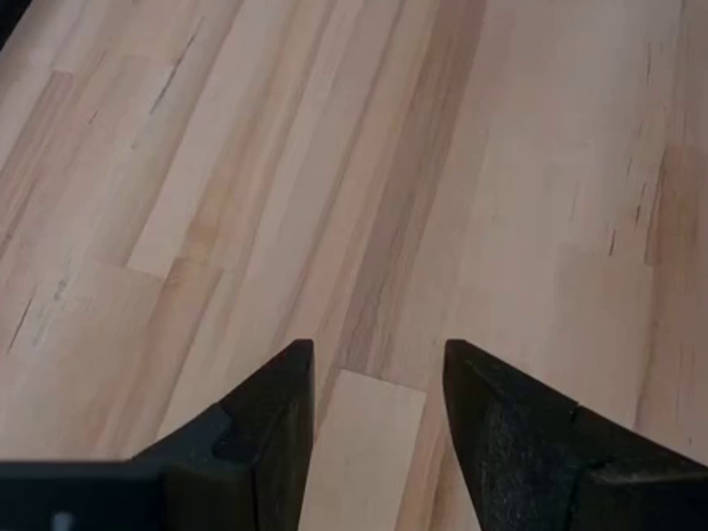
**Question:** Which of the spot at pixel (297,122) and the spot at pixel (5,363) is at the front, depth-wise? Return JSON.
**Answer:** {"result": "spot at pixel (5,363)"}

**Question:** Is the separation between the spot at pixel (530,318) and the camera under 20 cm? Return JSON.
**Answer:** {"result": false}

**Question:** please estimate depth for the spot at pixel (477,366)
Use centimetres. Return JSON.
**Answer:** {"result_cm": 9.0}

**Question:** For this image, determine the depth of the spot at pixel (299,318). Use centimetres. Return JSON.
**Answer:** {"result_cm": 25.4}

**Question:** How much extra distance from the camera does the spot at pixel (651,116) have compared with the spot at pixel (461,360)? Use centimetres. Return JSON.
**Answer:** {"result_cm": 19.7}

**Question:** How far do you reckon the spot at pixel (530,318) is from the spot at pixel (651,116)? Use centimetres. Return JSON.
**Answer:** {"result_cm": 14.0}

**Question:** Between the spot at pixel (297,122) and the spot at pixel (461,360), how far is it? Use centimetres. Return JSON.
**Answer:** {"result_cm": 22.7}

